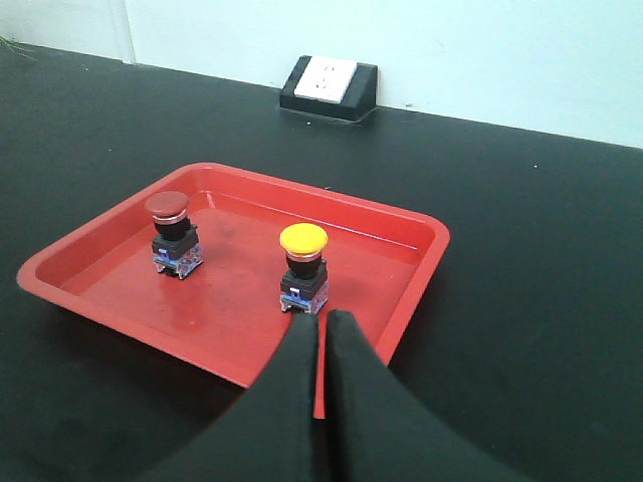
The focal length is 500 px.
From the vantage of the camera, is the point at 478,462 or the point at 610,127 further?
the point at 610,127

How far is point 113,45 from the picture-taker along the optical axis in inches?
43.57

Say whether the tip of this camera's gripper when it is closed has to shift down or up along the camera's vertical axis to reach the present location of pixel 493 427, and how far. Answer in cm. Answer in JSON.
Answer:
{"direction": "down", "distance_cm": 10.9}

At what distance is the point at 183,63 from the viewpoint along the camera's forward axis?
103.9 centimetres

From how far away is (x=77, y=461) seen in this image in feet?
1.078

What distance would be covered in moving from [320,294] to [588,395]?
0.215 meters

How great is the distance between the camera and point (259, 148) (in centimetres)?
73.0

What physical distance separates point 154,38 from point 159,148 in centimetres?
43.3

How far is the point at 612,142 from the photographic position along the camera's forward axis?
73.3 centimetres

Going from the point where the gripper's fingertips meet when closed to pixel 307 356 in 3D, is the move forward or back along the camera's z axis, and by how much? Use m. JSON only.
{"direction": "back", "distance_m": 0.027}

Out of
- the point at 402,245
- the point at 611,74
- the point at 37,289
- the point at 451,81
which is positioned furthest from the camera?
the point at 451,81

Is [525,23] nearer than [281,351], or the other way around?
[281,351]

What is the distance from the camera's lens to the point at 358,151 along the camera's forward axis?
722 mm

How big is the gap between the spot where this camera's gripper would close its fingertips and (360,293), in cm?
34.1

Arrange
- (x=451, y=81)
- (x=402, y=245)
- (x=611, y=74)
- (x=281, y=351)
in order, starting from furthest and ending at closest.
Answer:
(x=451, y=81)
(x=611, y=74)
(x=402, y=245)
(x=281, y=351)

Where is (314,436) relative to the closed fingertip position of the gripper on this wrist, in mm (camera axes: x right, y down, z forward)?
(-4, 114, 221)

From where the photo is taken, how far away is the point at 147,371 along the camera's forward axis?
38.7 centimetres

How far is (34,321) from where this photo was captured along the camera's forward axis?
433 mm

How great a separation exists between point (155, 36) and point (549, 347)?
3.151 ft

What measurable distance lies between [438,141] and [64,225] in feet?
1.686

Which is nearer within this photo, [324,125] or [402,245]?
[402,245]

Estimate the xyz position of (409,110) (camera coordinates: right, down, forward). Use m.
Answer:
(0.152, -0.197, 0.852)

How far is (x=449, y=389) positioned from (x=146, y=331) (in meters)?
0.232

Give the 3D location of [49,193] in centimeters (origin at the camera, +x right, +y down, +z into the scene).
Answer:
(-33.4, -4.1, 61.9)

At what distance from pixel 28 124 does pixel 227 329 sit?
1.982ft

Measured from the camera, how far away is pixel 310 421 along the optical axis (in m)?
0.076

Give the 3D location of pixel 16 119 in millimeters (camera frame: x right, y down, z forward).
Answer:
(-494, -174, 817)
